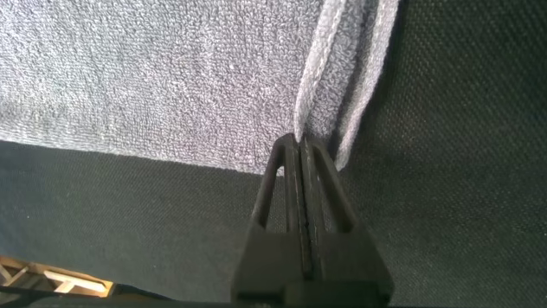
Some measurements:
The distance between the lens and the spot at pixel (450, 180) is 12.5 centimetres.
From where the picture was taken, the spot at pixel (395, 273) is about 16.0 centimetres away.
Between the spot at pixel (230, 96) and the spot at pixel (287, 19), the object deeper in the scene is the spot at pixel (230, 96).
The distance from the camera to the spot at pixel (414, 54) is 10.5 centimetres.
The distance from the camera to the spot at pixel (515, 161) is 11.3 centimetres.
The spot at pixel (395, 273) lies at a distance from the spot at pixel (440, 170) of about 7.1 centimetres.
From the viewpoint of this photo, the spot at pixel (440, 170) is 12.4 centimetres away.
